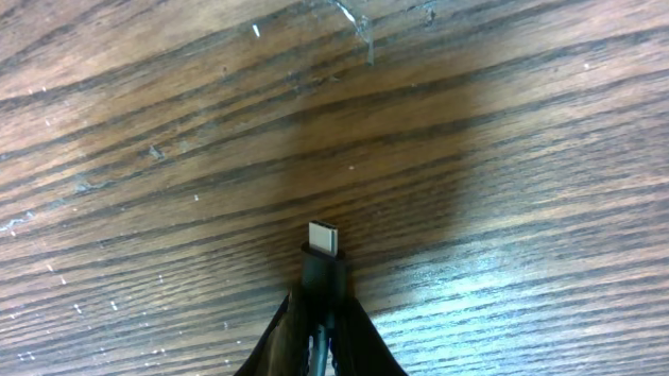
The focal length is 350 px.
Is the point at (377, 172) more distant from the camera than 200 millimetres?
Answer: nope
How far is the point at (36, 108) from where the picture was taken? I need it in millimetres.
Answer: about 86 millimetres
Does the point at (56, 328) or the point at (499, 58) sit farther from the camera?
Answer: the point at (56, 328)
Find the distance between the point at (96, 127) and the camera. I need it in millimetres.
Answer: about 86 millimetres
